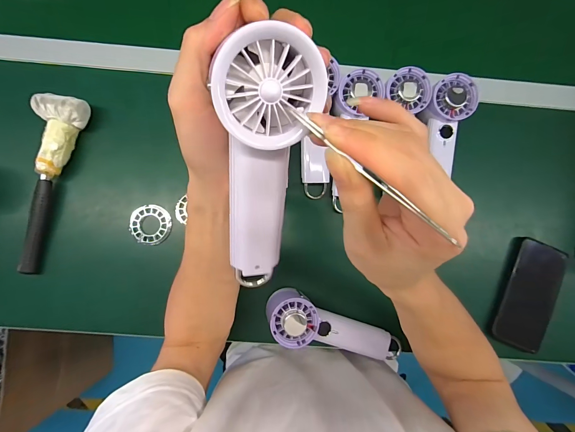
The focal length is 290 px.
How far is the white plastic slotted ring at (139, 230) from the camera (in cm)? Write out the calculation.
Edge pixels: (129, 224), (172, 224)
Actual span across the line of sight ≈ 6.4 cm
Span in the image = 172 − 129 = 43 px
Depth = focal length × actual span ÷ span in the image = 290 × 6.4 ÷ 43 = 43.2 cm
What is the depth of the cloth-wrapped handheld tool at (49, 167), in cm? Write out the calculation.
Edge pixels: (49, 92), (35, 274)
Actual span across the line of sight ≈ 25.9 cm
Span in the image = √((49 − 35)² + (274 − 92)²) = 183 px
Depth = focal length × actual span ÷ span in the image = 290 × 25.9 ÷ 183 = 41.0 cm
